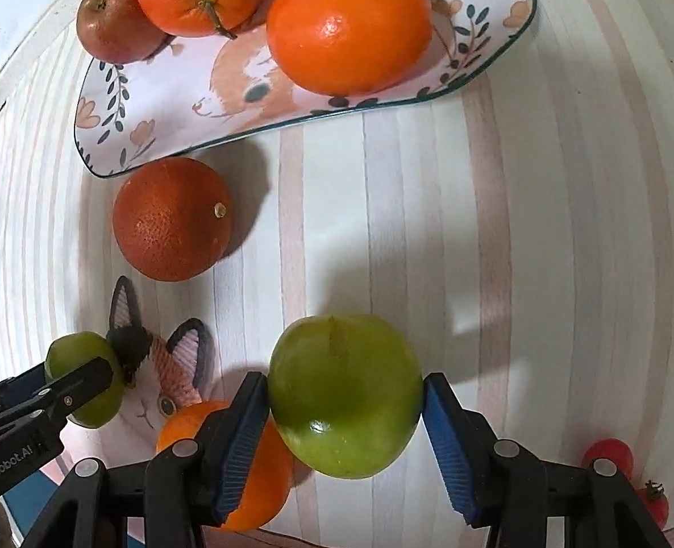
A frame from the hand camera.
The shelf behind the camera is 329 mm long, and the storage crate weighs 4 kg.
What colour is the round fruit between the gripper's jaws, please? Green
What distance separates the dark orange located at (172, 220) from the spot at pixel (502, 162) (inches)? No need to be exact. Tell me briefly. Around 5 in, point to point.
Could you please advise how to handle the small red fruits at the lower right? Grip them gently, because they could be squashed easily.
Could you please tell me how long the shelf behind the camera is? 329 mm
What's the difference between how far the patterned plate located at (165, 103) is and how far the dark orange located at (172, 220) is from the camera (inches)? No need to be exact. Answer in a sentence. Depth difference is 2 in.
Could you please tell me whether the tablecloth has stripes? Yes, the tablecloth has stripes.
